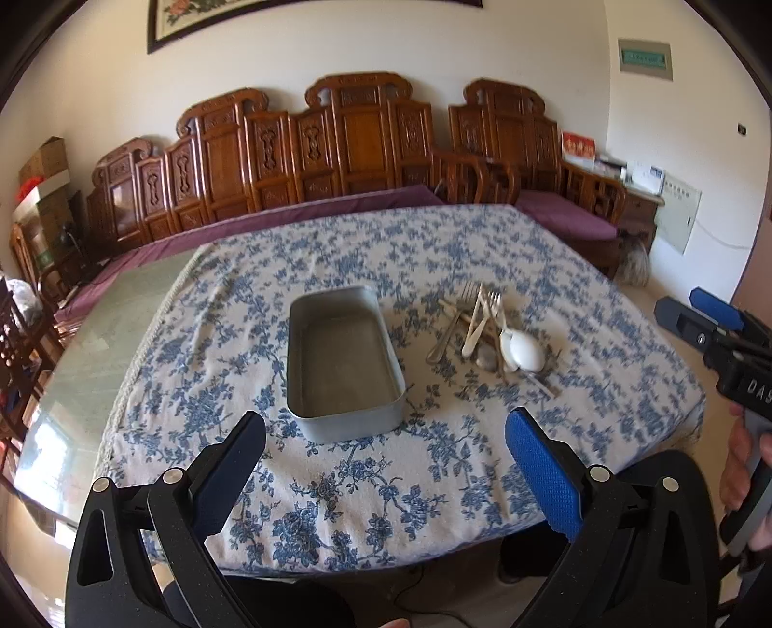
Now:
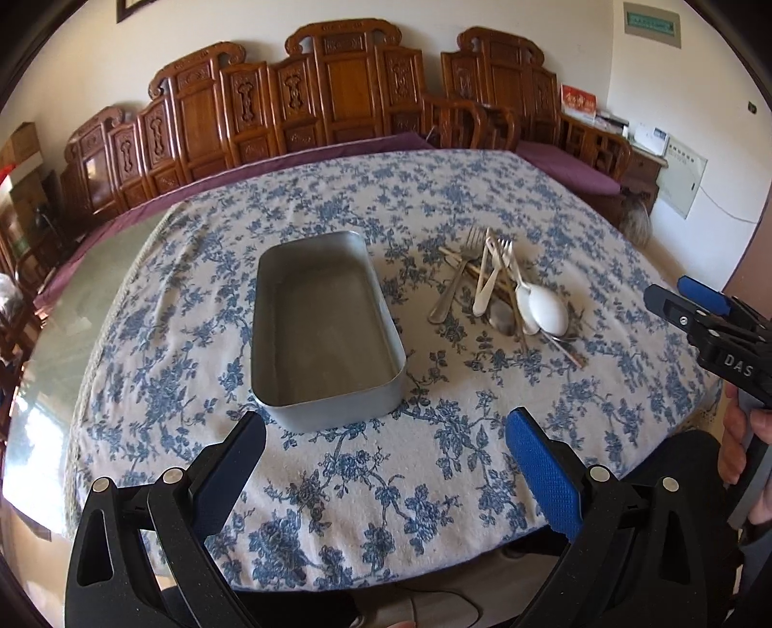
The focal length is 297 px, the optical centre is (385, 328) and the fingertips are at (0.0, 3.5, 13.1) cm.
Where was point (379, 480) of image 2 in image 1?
[382, 480]
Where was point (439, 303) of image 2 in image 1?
[436, 347]
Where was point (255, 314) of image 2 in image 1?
[287, 353]
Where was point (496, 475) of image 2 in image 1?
[476, 480]
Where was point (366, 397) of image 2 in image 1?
[374, 416]
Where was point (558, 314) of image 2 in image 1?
[536, 355]
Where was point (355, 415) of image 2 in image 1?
[365, 431]
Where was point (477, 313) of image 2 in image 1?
[465, 355]
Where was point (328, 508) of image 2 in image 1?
[340, 501]
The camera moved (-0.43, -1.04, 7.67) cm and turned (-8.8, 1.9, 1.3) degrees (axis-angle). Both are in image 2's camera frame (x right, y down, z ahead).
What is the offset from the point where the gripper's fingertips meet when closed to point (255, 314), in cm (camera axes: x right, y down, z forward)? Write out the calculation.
Same point in image 1: (287, 353)
Lens distortion: too large to triangulate
Estimated depth ≈ 26.0 cm
Right of the camera ≈ -12.2 cm
Down from the camera ≈ -1.4 cm
From the fingertips = (right, down, depth) - fingertips = (-12.2, -1.4, 26.0) - (0.0, 3.5, 13.1) = (-12.2, -4.9, 12.9) cm
Is that point where the fingertips would close? no
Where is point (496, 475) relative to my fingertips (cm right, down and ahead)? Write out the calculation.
Same point in image 1: (476, 480)
Lens distortion: large, but it has little effect on this depth
With the camera's turn undone = (476, 480) rotated by (8.8, -1.9, -1.3) degrees = (463, 423)
Shift in y = 423 - 475 = -52 px
Pixels from centre = 423 - 328 = 95 px
Depth = (focal length · move down - pixels from centre · move ahead) / shift = (297 · (-1.04) - 95 · 7.67) / (-52) = (-308.88 - 728.65) / (-52) = -1037.53 / (-52) = 20.0 cm
Right of the camera ≈ 8.7 cm
Down from the camera ≈ 11.4 cm
From the fingertips = (right, down, depth) - fingertips = (8.7, 11.4, 20.0) - (0.0, 3.5, 13.1) = (8.7, 7.9, 6.9) cm
Is that point where the fingertips would close? no
